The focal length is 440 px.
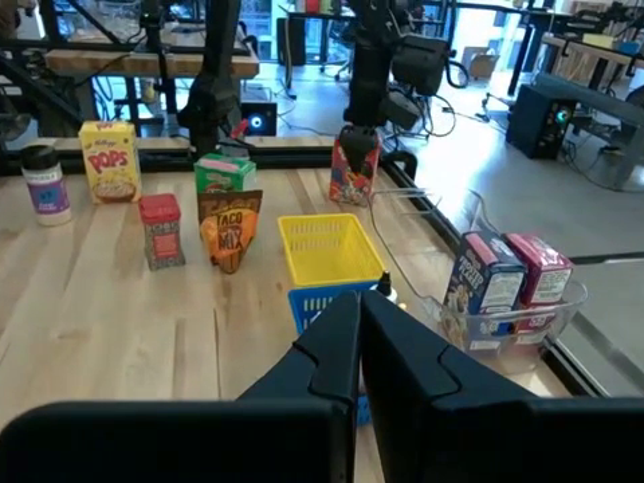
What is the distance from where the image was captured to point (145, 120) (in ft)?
8.522

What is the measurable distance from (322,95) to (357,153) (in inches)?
138.12

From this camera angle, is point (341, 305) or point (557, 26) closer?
point (341, 305)

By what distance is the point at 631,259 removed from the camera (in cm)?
226.3

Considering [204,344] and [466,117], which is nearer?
[204,344]

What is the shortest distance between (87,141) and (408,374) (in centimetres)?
71.0

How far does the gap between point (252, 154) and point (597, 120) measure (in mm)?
3273

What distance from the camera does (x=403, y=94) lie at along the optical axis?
2.195ft

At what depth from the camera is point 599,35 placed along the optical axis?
120.76 inches

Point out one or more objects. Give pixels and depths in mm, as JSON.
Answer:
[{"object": "pink-topped carton", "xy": [538, 274], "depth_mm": 425}]

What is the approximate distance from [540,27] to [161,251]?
4.014 meters

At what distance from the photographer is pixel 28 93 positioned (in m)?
0.717

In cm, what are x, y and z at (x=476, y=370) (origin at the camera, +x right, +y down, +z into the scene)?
(2.4, 2.0, 6.7)

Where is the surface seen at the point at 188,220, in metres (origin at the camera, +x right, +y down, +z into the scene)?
(-0.209, -0.033, 0.688)

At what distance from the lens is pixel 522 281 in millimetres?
436

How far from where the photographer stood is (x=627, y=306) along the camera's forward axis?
194.0 cm

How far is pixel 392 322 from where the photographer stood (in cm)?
8.6

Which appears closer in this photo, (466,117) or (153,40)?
(153,40)
